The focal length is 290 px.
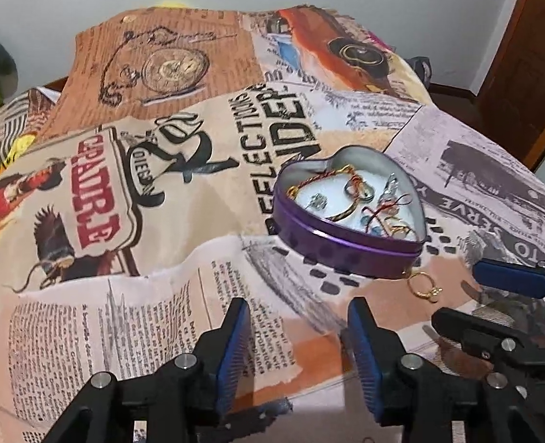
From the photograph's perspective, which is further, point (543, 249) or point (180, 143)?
point (180, 143)

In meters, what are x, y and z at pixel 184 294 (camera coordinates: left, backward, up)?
(0.050, -0.157, -0.041)

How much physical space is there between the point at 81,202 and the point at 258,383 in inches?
7.72

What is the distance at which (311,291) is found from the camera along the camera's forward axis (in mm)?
159

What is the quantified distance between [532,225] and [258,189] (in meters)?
0.257

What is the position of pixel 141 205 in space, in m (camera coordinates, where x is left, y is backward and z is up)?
(0.099, -0.206, 0.013)

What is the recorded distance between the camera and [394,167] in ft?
0.661

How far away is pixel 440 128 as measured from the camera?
1.011 feet

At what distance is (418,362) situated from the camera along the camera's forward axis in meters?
0.071

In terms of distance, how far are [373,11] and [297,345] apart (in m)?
1.673

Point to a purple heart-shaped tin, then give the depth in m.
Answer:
(338, 247), 0.161 m

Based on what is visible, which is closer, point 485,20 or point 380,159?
point 380,159

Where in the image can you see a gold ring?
(425, 286)

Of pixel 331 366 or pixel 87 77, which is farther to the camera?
pixel 87 77

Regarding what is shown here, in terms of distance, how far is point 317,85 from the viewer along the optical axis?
44.1cm

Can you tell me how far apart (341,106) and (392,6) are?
1478 millimetres

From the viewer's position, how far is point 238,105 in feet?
0.945

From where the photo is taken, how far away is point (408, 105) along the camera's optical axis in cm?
32.8

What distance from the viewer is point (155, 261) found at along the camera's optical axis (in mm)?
183
